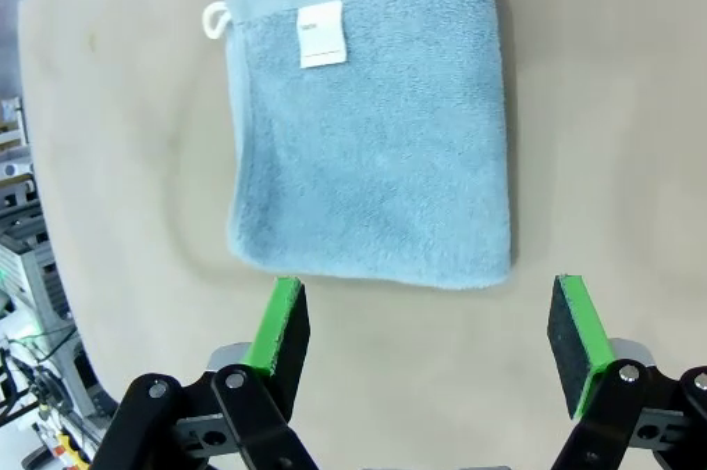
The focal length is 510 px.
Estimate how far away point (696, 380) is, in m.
0.09
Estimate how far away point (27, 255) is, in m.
1.18
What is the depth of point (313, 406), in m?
0.37
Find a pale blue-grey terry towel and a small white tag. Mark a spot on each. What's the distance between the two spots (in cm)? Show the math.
Pale blue-grey terry towel: at (373, 173), depth ≈ 27.6 cm
Small white tag: at (320, 34), depth ≈ 27.0 cm
Difference across the image ≈ 8.2 cm
Depth difference = 27.6 - 27.0 = 0.6 cm
Straight-line distance = √(difference across the image² + depth difference²) = √(8.2² + 0.6²) = 8.2 cm
